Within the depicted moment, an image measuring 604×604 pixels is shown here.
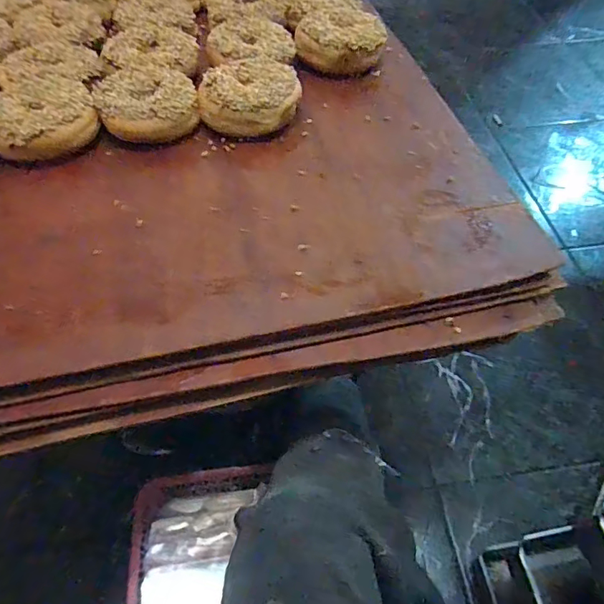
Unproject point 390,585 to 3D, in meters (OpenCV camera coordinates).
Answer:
(0.061, 0.194, 0.338)

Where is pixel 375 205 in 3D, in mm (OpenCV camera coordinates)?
(64, -84, 414)

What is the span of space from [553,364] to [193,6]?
79.5 centimetres

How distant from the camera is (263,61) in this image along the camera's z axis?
0.478 m

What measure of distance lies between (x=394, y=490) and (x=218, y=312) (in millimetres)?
489

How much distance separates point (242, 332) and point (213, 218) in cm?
11.1

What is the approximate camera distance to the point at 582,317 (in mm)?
930

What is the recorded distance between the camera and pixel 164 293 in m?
0.358

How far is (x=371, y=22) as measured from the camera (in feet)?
1.726

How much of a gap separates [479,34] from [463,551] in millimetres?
1621

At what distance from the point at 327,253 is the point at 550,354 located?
65.1cm

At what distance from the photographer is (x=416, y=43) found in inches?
61.82

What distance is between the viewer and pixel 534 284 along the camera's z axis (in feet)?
1.213

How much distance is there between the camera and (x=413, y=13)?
1.730 metres

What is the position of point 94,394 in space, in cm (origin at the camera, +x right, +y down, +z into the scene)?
(-14.1, 6.3, 32.9)

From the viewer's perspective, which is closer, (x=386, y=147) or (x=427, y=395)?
(x=386, y=147)

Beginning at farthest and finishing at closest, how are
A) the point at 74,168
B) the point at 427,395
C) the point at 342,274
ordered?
the point at 427,395
the point at 74,168
the point at 342,274

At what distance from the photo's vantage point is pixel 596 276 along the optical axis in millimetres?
954

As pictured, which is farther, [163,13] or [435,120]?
[163,13]

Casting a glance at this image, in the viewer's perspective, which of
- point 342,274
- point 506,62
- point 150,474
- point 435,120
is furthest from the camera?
point 506,62

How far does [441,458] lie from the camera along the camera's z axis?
0.734 meters

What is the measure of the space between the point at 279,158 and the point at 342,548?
0.318 m
